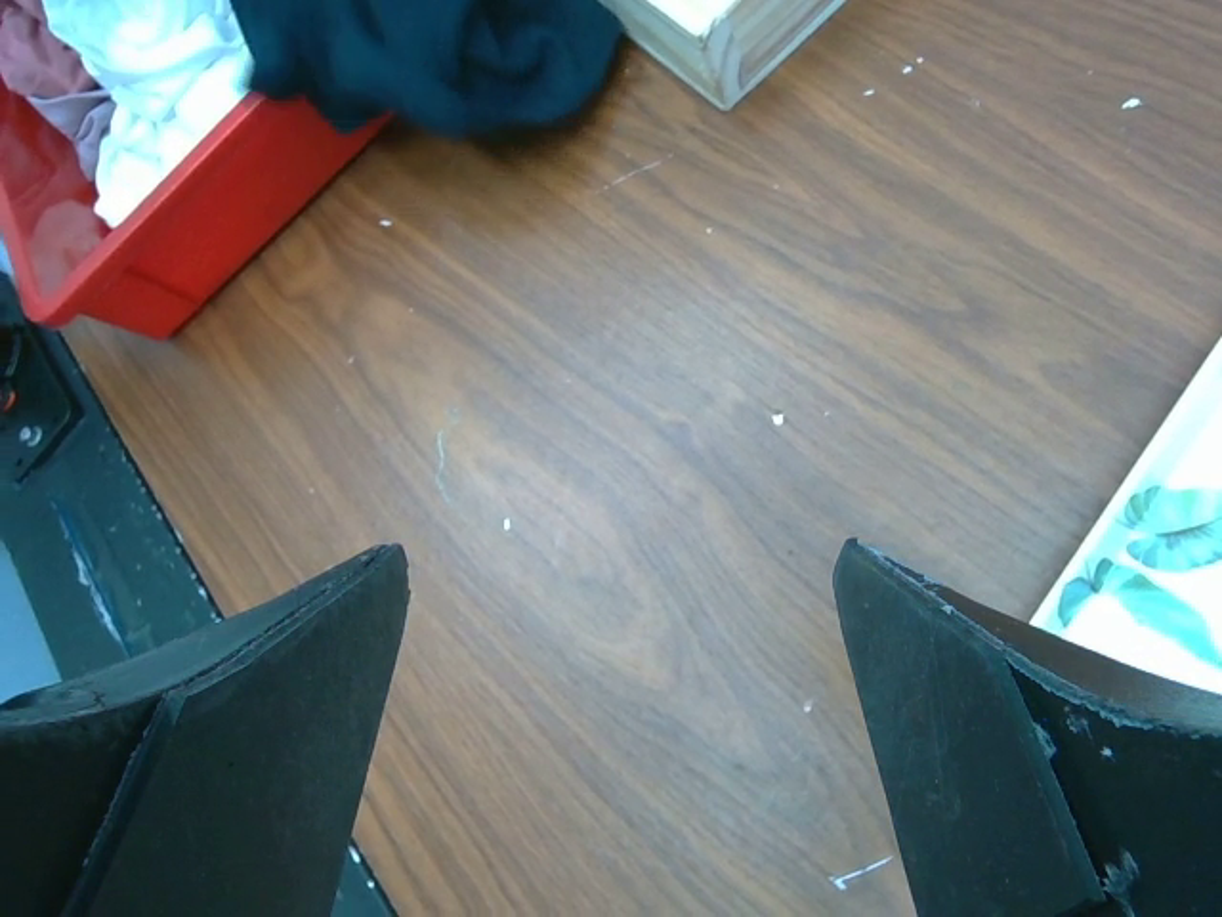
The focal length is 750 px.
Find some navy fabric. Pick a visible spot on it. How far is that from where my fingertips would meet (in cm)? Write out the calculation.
Where the fingertips would meet: pixel (619, 560), depth ≈ 14.9 cm
Navy fabric: pixel (468, 67), depth ≈ 37.6 cm
Forward = object depth - fingertip depth = 37.6 - 14.9 = 22.7 cm
Right of the fingertips ≈ -7.8 cm
Down from the fingertips ≈ -22.1 cm
Straight-line distance = √(forward² + right² + down²) = √(22.7² + (-7.8)² + (-22.1)²) = 32.6 cm
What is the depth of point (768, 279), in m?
0.35
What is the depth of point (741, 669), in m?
0.31
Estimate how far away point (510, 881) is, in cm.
32.6
